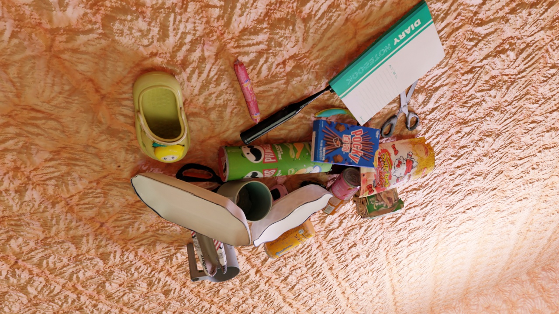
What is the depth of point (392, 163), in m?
0.902
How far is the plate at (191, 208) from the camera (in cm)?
77.9
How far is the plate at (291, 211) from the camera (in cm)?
89.2
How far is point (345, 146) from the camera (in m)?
0.817
